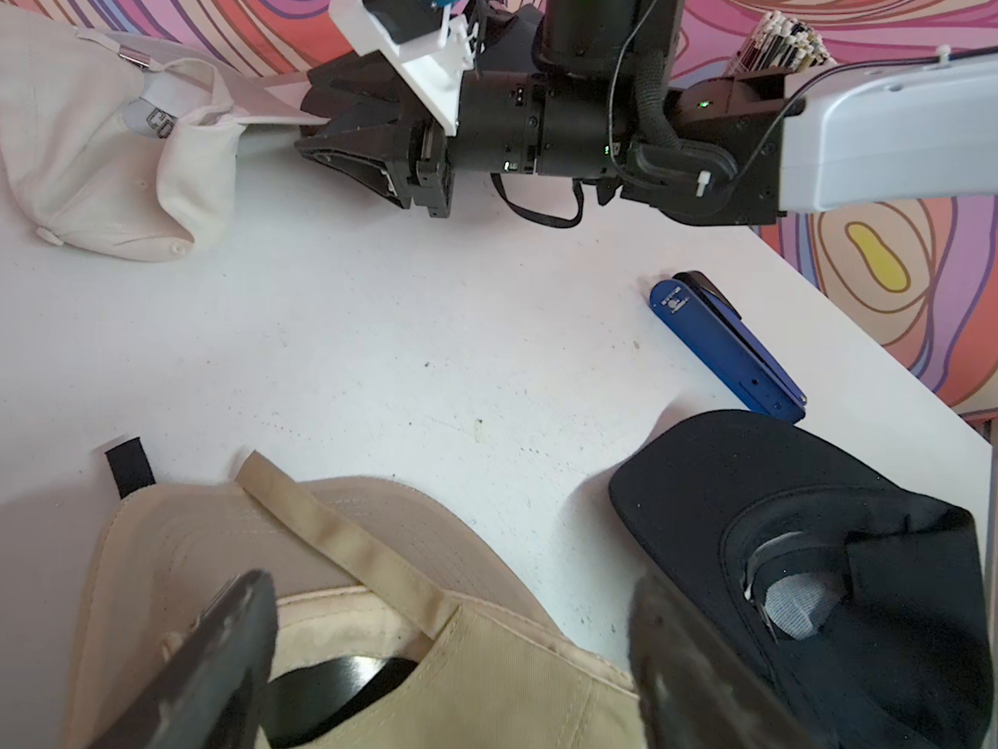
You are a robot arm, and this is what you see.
Input: Plotting raw top-origin pixel (x, y) centers on a standard y-up chart, which point sits nearer the chart's top, the tan strap at pixel (343, 541) or the tan baseball cap at pixel (487, 686)?
Output: the tan baseball cap
Input: If a gradient fades the image to black at its bottom edge, which of the tan baseball cap at pixel (487, 686) or the tan strap at pixel (343, 541) would be dimmed more?
Output: the tan baseball cap
Input: With the camera's rightward direction counted as positive, is the sideways correction the gripper needs to line up with the tan strap at pixel (343, 541) positive or negative?
Output: negative
Input: If the tan strap at pixel (343, 541) were moved to the opposite side of the gripper, would it then be to the left of the gripper from the camera's view?
Output: no
